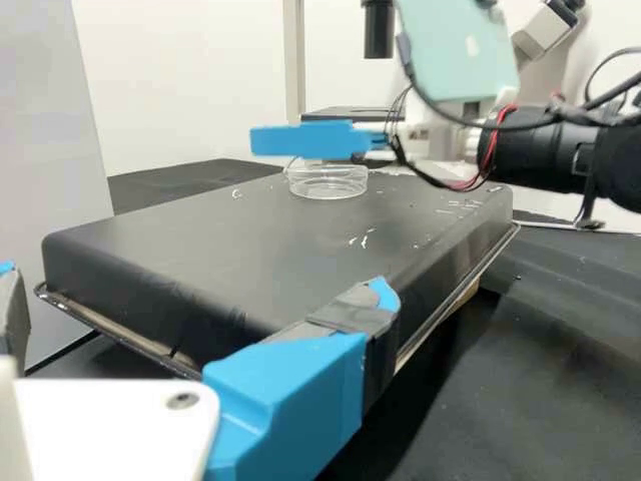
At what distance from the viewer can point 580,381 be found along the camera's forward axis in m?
0.33

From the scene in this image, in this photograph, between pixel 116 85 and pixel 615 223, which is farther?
pixel 116 85

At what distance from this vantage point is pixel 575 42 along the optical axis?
1.807 feet

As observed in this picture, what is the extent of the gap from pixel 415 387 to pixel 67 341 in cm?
28.4

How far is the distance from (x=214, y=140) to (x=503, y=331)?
0.89m

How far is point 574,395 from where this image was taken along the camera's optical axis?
0.32 m

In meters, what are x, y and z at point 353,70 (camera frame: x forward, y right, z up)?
(0.806, 0.063, 0.308)

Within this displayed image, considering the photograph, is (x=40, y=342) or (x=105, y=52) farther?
(x=105, y=52)

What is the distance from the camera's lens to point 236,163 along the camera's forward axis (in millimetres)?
1072

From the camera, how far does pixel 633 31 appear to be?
52.0cm

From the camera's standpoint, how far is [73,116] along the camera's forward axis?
1.125 ft

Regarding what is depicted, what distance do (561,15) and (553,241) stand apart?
0.26 metres

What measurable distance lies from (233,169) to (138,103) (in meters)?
0.25

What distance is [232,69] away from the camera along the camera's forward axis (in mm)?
1003

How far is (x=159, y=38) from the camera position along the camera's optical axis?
3.219 ft

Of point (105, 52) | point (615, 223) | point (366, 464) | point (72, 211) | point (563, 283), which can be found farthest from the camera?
point (105, 52)

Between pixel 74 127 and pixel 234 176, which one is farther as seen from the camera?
pixel 234 176

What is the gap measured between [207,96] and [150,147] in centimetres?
18.1

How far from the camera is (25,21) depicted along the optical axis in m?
0.30

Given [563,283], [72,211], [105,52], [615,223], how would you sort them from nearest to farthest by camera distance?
1. [72,211]
2. [563,283]
3. [615,223]
4. [105,52]

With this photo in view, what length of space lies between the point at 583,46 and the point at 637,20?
0.06 m

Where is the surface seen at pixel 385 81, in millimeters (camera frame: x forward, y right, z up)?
(777, 116, 278)

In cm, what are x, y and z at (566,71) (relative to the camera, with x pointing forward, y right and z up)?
(56.7, 31.0, 21.3)
